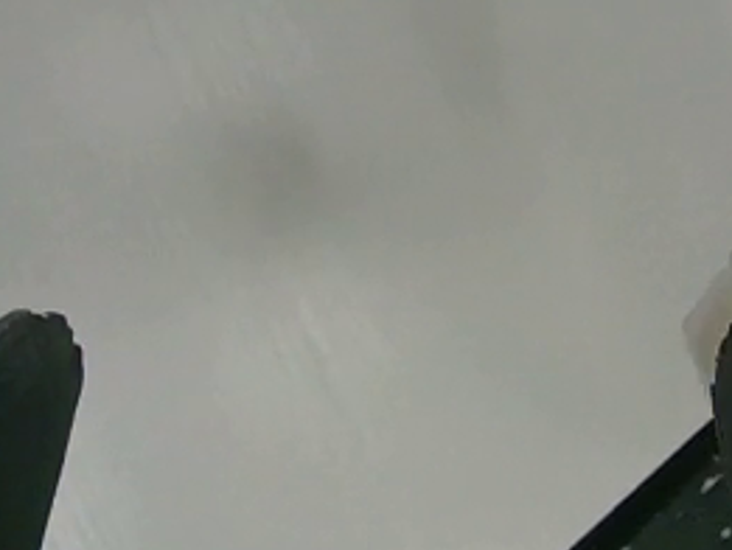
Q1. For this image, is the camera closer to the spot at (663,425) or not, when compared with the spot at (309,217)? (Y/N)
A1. N

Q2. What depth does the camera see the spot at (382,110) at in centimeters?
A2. 42.7 centimeters

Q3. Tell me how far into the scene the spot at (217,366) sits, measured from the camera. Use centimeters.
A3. 39.9 centimeters

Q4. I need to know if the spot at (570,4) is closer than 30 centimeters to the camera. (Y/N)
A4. N

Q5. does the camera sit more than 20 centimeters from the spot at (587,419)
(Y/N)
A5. Y

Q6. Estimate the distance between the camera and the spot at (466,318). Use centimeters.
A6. 45.3 centimeters

